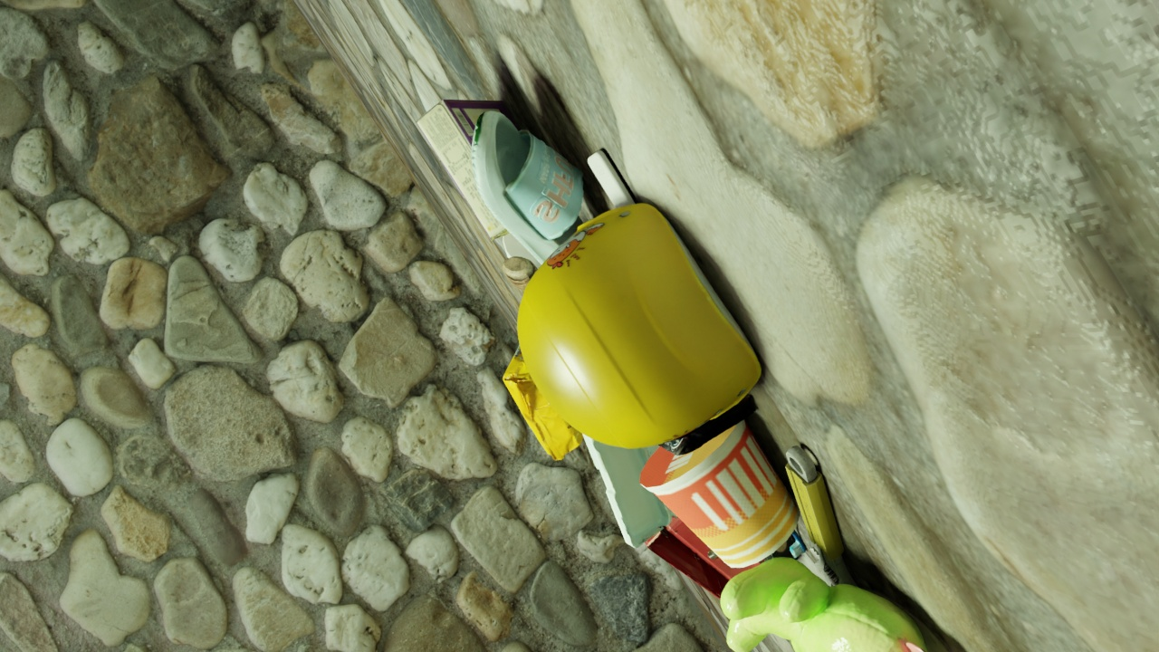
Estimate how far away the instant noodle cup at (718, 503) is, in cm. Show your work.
Edges: (659, 447), (735, 568)
Real size ≈ 14.5 cm
Size in the image = √((735 − 659)² + (568 − 447)²) = 143 px
Focal length ≈ 830 px
Depth = focal length × real size ÷ size in the image = 830 × 14.5 ÷ 143 = 84.2 cm
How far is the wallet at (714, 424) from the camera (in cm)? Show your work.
Edges: (670, 451), (755, 403)
Real size ≈ 9.7 cm
Size in the image = √((755 − 670)² + (451 − 403)²) = 98 px
Depth = focal length × real size ÷ size in the image = 830 × 9.7 ÷ 98 = 82.2 cm
